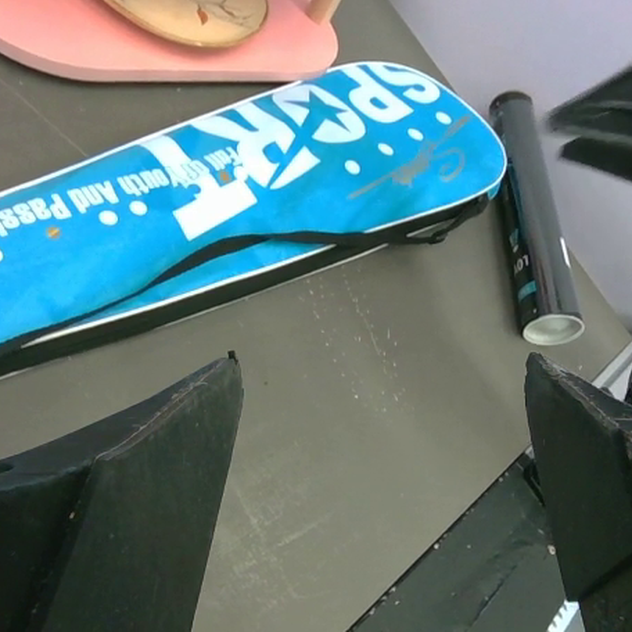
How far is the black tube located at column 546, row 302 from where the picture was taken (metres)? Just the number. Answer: 0.604
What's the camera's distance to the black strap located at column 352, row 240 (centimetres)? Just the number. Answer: 51.7
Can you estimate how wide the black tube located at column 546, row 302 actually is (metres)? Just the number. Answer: 0.065
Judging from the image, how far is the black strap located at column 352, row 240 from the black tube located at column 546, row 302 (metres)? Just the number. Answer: 0.237
